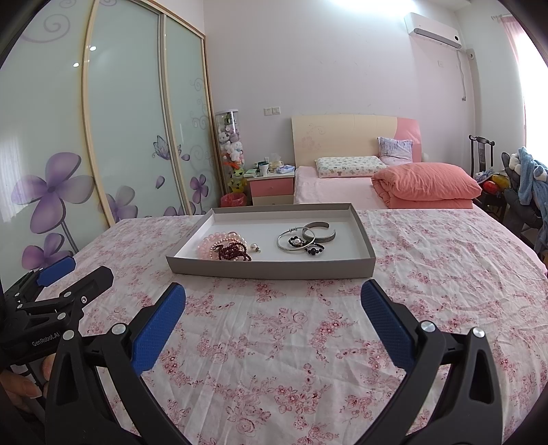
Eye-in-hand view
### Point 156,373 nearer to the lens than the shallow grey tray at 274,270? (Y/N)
Y

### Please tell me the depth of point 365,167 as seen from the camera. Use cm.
Roughly 172.4 cm

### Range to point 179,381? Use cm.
Roughly 15.8 cm

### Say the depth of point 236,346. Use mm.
Roughly 202 mm

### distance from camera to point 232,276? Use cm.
Roughly 30.8 cm

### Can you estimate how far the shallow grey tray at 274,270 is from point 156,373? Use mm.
Roughly 209 mm

